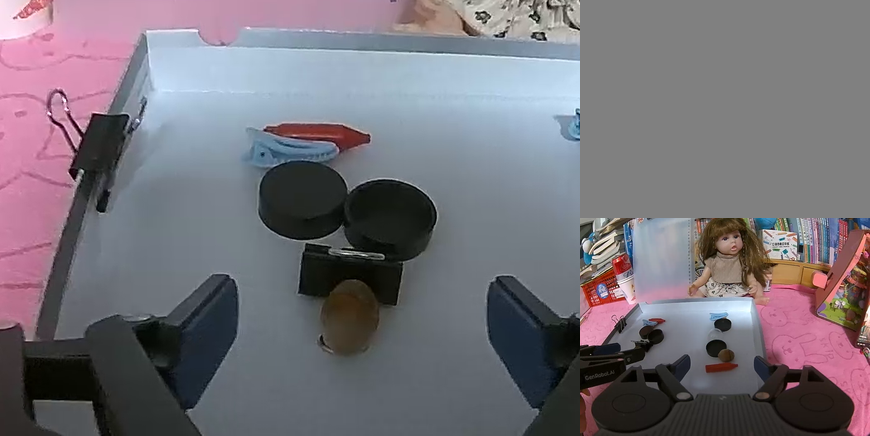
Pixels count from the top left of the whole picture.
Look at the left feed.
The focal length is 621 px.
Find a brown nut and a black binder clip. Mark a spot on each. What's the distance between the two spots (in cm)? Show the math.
Brown nut: at (348, 318), depth: about 18.2 cm
Black binder clip: at (348, 269), depth: about 19.9 cm
Difference in the image plane: about 1.2 cm
Depth difference = 19.9 - 18.2 = 1.7 cm
Straight-line distance = sqrt(difference in the image plane^2 + depth difference^2) = sqrt(1.2^2 + 1.7^2) = 2.1 cm
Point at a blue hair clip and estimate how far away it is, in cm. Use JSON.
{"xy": [286, 147], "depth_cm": 24.7}
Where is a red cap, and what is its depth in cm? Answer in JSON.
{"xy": [324, 136], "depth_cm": 26.3}
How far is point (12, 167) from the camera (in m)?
0.240
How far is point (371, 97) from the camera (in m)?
0.301
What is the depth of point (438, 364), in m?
0.187
